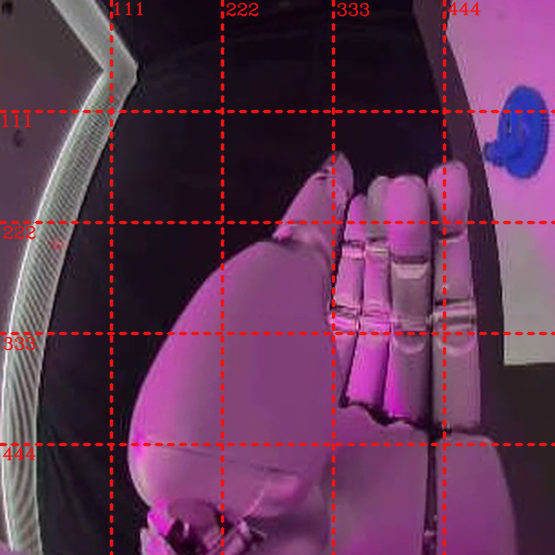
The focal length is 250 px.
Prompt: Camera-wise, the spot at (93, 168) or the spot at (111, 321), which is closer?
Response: The spot at (111, 321).

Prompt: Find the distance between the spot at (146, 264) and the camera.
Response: 81.0 centimetres.

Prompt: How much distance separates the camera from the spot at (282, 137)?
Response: 75.7 centimetres.

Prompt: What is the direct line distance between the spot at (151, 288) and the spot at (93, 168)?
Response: 89.8 centimetres.

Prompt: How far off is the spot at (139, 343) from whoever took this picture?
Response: 74.3 centimetres.

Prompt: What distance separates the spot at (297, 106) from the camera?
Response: 77.3 centimetres.

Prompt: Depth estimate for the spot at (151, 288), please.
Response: 77.5 centimetres.

